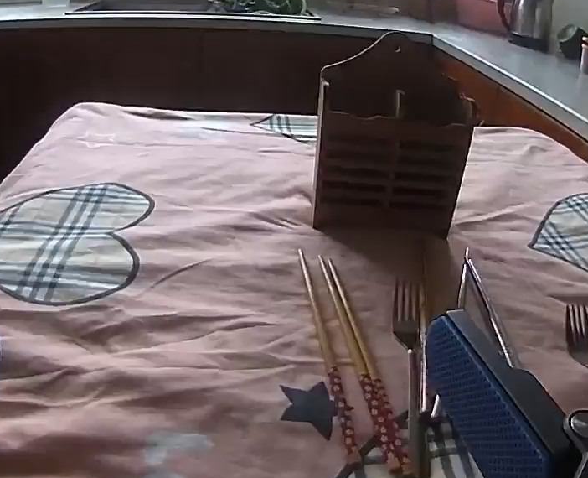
- For this image, is the camera closer to the point at (306, 298) or not, when compared with the point at (273, 396)?
[A] No [B] Yes
- A
- Give me the range from the camera to the point at (172, 443).
[A] 26.9 centimeters [B] 13.8 centimeters [C] 52.3 centimeters [D] 101.6 centimeters
- A
- how far between the point at (331, 202) and the point at (306, 298)
[A] 8.3 centimeters [B] 18.1 centimeters [C] 26.8 centimeters [D] 12.2 centimeters
- D
- Quick one: depth of the point at (331, 202)?
[A] 91.2 centimeters [B] 49.4 centimeters
- B
- How far away from the viewer does the point at (305, 310) sit?
[A] 39.2 centimeters [B] 60.8 centimeters
- A
- Tell me how far into the scene the point at (316, 247) sits, measured from the camera.
[A] 30.5 centimeters [B] 13.0 centimeters [C] 46.8 centimeters [D] 19.9 centimeters
- C
- How much is the distance from the point at (316, 247) to the point at (172, 443)?
[A] 11.8 centimeters [B] 24.1 centimeters [C] 49.4 centimeters
- B
- What distance separates the point at (182, 245) from the camera?
[A] 20.3 centimeters [B] 44.2 centimeters
- B
